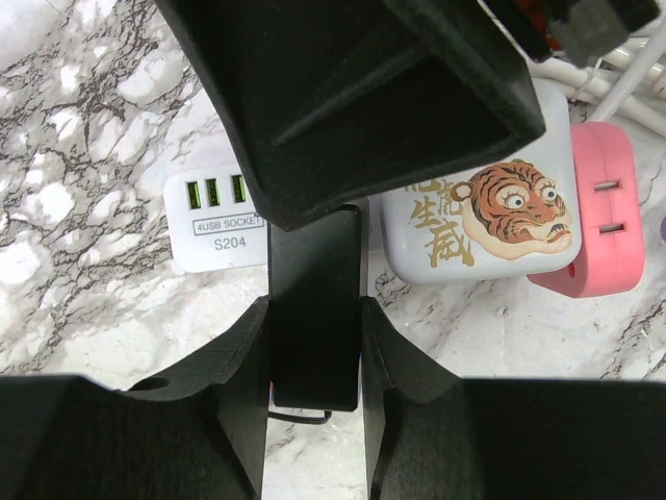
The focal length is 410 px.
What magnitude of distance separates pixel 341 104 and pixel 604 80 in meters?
0.165

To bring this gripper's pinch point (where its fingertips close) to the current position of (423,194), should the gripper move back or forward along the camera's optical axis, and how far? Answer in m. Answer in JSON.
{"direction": "back", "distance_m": 0.030}

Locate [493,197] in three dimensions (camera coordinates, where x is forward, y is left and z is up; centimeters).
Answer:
(11.8, -4.6, 1.7)

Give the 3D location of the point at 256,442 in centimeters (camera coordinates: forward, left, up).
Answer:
(10.8, 2.1, -5.0)

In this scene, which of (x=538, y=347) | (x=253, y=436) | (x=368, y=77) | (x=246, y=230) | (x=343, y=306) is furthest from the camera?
(x=538, y=347)

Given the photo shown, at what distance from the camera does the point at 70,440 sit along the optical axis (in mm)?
38

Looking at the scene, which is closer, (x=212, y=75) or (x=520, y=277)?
(x=212, y=75)

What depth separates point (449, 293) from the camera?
21.2cm

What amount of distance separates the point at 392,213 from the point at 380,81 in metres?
0.061

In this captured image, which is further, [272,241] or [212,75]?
[272,241]

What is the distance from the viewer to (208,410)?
68 mm

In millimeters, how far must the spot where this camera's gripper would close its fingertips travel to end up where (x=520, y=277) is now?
117

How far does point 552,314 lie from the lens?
0.682 feet

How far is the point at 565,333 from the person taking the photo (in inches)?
8.19

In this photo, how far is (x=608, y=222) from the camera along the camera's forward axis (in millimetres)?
121

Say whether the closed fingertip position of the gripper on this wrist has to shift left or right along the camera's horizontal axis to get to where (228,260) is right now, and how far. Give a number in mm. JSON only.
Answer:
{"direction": "left", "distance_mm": 44}

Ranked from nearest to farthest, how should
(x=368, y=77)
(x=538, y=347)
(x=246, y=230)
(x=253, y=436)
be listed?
(x=368, y=77), (x=253, y=436), (x=246, y=230), (x=538, y=347)

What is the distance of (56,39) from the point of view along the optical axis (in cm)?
22.2

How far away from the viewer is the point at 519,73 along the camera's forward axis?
6.5 cm

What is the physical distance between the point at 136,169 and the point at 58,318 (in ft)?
0.329

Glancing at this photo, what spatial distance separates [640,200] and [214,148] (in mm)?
218

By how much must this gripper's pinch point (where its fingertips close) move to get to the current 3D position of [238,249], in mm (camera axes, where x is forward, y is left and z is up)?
(41, 39, 21)

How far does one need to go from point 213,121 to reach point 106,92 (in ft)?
0.209

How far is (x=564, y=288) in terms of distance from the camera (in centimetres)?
14.1

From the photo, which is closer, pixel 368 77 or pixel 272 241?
pixel 368 77

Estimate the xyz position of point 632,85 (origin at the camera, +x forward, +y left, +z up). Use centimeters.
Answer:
(17.6, -12.9, 7.4)

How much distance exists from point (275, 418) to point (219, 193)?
0.127 m
